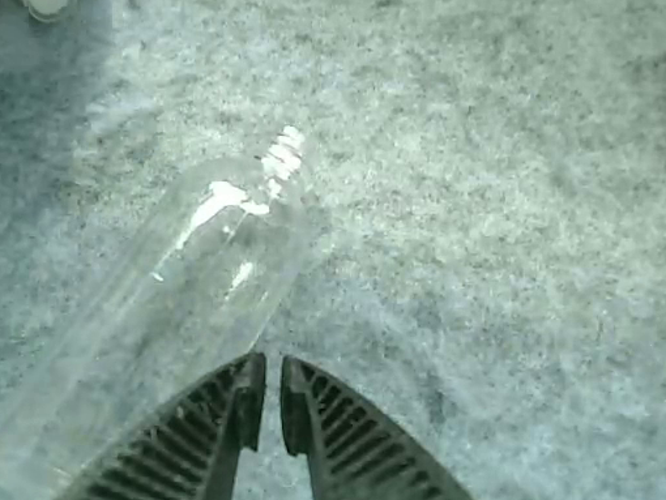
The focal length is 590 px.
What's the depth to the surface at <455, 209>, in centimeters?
About 18 cm.
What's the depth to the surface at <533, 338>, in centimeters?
About 17 cm.
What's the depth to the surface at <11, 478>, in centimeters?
About 16 cm.
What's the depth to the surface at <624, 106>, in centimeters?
About 20 cm.
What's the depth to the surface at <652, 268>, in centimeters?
About 17 cm.
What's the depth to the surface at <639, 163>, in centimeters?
About 19 cm.
